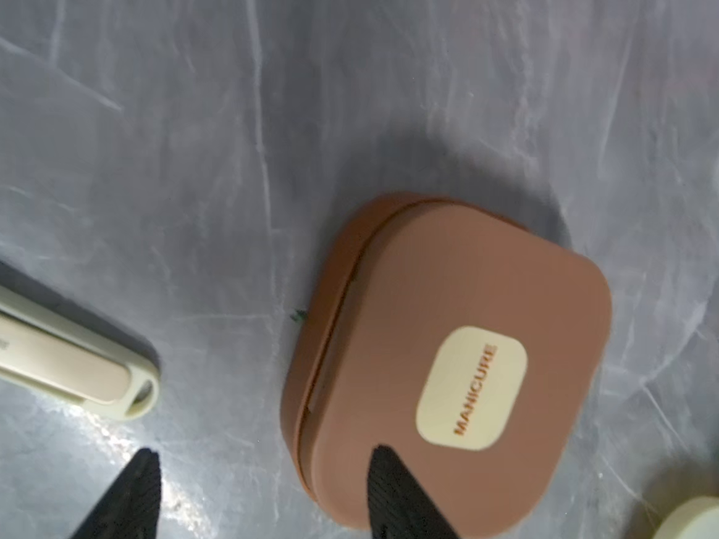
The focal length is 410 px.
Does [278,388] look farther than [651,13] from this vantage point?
No

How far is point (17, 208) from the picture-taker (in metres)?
0.100

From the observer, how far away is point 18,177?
98 mm

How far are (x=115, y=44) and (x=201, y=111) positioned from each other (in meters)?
0.029

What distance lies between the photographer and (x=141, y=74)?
0.350 ft

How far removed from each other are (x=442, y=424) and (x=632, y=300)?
0.130 metres

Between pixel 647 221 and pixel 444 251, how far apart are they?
13.4 centimetres

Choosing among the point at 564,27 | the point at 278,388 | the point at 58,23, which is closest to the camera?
the point at 58,23

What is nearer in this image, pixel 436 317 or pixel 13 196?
pixel 13 196

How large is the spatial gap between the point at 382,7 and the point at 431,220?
0.069 m

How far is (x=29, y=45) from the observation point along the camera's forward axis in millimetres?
92

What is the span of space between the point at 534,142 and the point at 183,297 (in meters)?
0.147

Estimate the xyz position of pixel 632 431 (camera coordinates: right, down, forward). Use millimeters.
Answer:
(134, 76, 253)

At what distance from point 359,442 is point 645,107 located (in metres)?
0.180

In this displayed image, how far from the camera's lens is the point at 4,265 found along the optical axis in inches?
4.00

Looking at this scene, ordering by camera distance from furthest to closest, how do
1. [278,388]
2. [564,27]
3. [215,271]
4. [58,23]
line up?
[564,27] → [278,388] → [215,271] → [58,23]

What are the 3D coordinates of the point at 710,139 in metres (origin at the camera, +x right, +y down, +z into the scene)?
(0.158, -0.058, 0.227)

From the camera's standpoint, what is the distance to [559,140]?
18.5 cm

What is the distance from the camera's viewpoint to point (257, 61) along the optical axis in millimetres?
122

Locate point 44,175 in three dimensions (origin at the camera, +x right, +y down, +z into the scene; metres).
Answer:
(-0.090, -0.025, 0.101)

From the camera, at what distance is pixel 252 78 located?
0.122 metres

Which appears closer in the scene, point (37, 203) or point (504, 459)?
point (37, 203)

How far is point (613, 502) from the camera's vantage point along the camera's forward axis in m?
0.260
